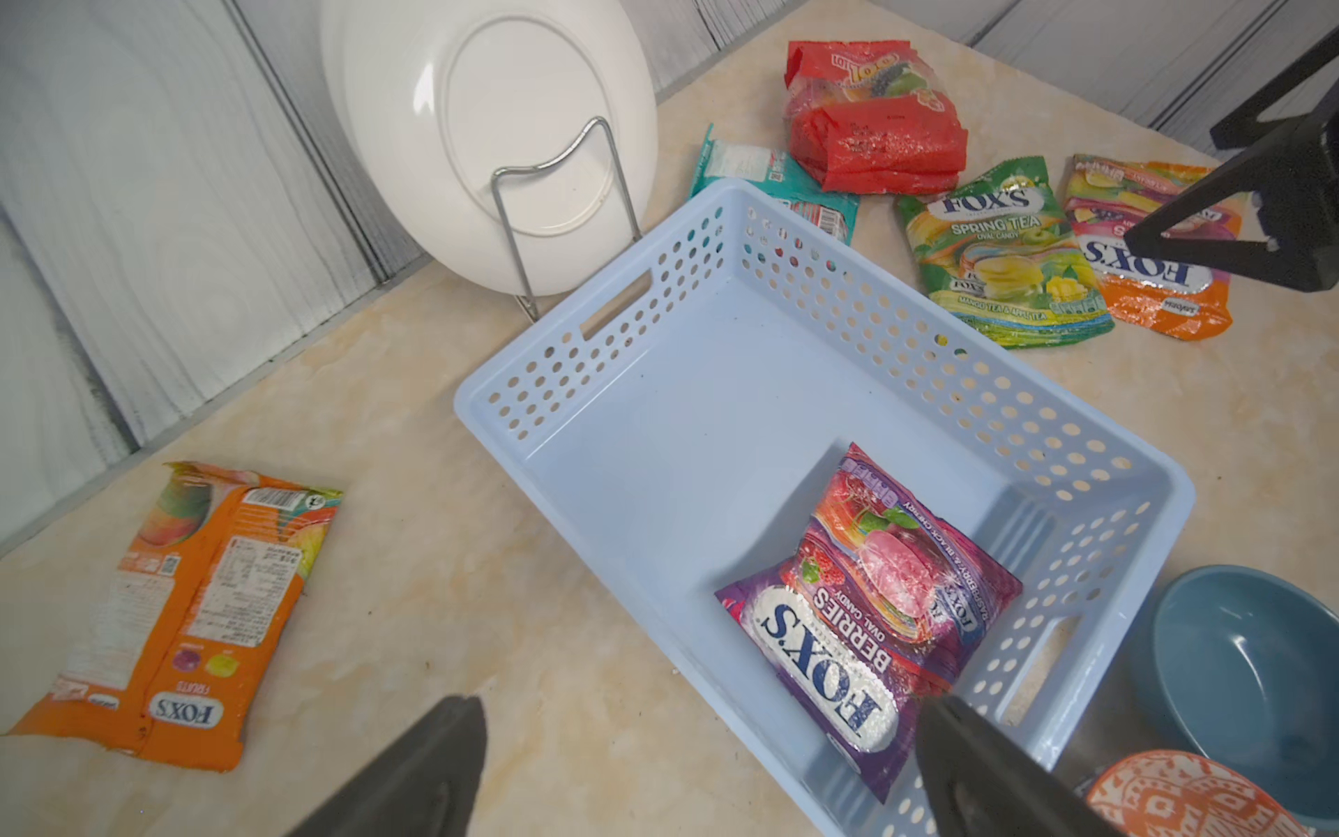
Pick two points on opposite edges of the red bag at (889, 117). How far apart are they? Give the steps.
True span ≈ 14.5 cm
Opposite edges: (786, 117), (957, 117)
Apparent span = 957 - 786 = 171 px
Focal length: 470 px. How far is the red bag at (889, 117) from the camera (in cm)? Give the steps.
Distance from the camera = focal length * true span / apparent span = 470 * 14.5 / 171 = 39.9 cm
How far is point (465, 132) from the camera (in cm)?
27.0
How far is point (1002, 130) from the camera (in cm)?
47.8
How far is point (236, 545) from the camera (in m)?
0.302
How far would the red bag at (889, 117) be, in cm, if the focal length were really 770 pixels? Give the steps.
Distance from the camera = focal length * true span / apparent span = 770 * 14.5 / 171 = 65.3 cm
